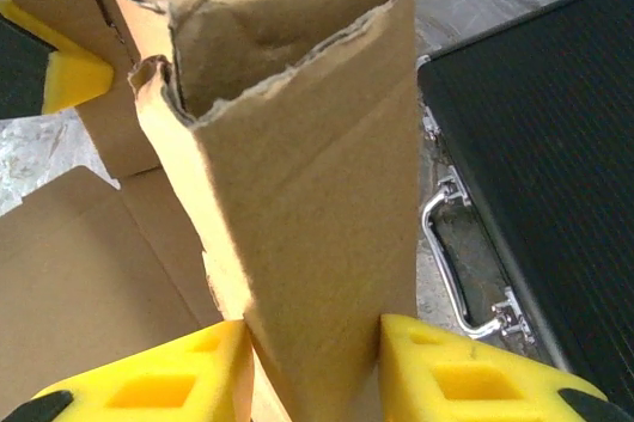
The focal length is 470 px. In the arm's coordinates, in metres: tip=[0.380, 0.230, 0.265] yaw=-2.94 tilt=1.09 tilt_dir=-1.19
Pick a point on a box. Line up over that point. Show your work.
Box: pixel (269, 59)
Going straight down, the gripper lands at: (315, 341)
Gap right in the picture ≈ 0.010 m (measured in the arm's xy plane; from this camera angle, the point appears left of the landing spot)
Gap up in the picture ≈ 0.025 m
Picture right, in the arm's axes = (cos(yaw), sin(yaw)) = (cos(-2.94), sin(-2.94)) = (-0.980, -0.200)
Picture up, in the arm's axes = (-sin(yaw), cos(yaw)) = (0.200, -0.980)
Move = gap right × picture right + gap up × picture up = 0.010 × (-0.980, -0.200) + 0.025 × (0.200, -0.980) = (-0.005, -0.027) m
New position = tip + move = (0.380, 0.230) + (-0.005, -0.027) = (0.375, 0.203) m
Distance to move = √((-0.005)² + (-0.027)²) = 0.027 m
Already lined up (within 0.02 m)? 0.027 ≥ 0.02, so no
